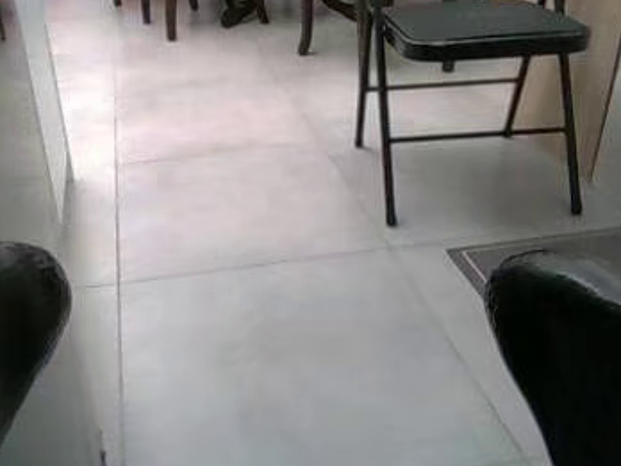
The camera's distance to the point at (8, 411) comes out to 3 inches.
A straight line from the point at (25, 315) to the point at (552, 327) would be 3 inches long.
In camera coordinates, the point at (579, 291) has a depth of 3 inches.
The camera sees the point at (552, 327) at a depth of 4 inches.
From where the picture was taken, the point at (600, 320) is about 3 inches away.
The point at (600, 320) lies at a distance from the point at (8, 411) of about 3 inches.
